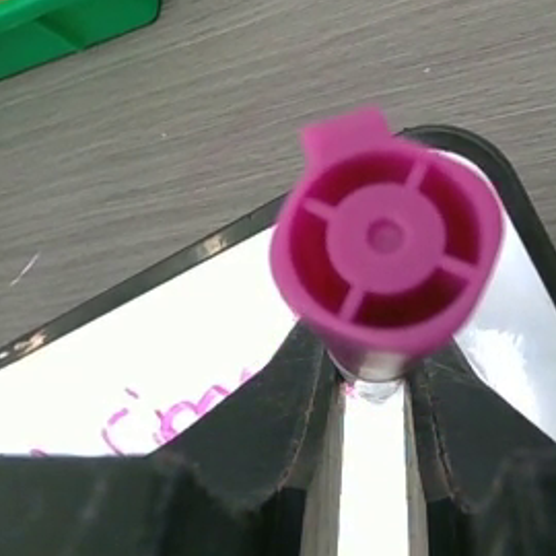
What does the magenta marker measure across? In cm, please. Around 1.7 cm.
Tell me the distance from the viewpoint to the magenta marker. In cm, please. Around 6.4 cm.
